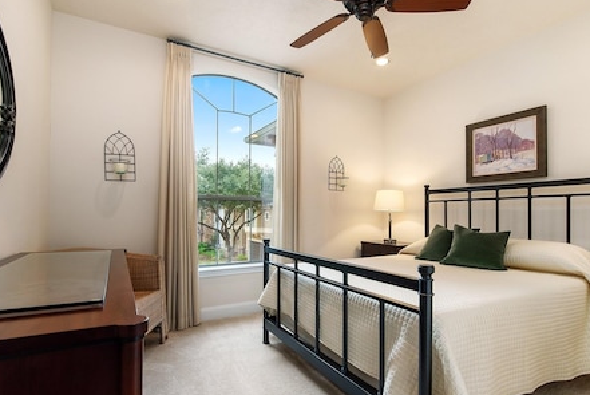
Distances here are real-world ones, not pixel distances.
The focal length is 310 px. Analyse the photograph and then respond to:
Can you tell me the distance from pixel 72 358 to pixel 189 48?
3149 millimetres

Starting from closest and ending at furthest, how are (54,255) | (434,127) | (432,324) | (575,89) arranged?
1. (432,324)
2. (54,255)
3. (575,89)
4. (434,127)

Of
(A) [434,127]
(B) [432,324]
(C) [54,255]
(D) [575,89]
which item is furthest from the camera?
(A) [434,127]

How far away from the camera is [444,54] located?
3435mm

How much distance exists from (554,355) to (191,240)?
280 cm

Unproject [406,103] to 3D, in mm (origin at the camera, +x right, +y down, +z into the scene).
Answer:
(1455, -1215, 4312)

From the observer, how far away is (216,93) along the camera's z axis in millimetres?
3503

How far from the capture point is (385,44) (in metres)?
2.33

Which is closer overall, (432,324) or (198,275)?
(432,324)

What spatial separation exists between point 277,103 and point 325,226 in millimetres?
1597

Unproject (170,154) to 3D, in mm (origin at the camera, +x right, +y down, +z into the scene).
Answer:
(-1193, -392, 2983)

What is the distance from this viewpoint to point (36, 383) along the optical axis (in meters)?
0.54

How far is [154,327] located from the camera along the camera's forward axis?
2422 millimetres

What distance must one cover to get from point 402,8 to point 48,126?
9.25ft

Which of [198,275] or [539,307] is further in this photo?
[198,275]

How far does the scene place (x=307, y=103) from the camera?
3.95 metres

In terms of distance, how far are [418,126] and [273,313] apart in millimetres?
2989

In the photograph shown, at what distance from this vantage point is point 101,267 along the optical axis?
4.34 ft

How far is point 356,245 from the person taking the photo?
4.25 metres

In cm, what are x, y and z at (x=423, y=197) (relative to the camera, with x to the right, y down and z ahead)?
(158, 2, 396)

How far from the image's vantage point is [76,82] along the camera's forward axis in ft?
9.01

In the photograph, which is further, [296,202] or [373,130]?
[373,130]

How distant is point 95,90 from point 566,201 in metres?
4.19
